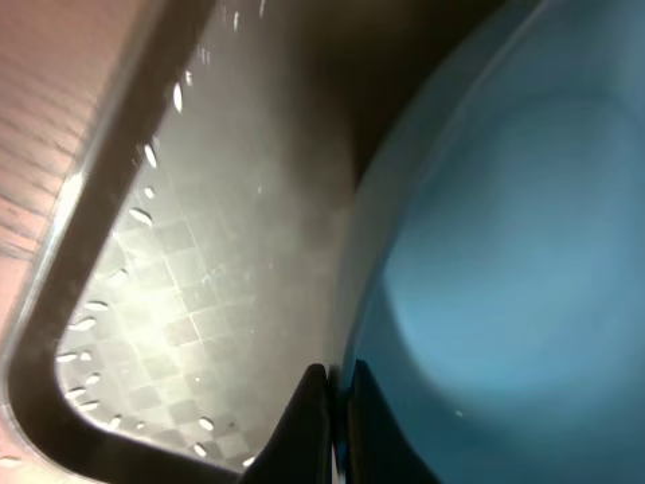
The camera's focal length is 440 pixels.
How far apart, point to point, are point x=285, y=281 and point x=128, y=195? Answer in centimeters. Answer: 6.3 centimeters.
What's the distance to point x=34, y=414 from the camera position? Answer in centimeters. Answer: 17.0 centimeters.
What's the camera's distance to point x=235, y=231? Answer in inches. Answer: 6.2 inches.
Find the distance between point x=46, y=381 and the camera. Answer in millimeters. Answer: 167 millimeters.
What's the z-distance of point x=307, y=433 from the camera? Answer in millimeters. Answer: 67 millimeters.
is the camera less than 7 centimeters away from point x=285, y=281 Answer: No.
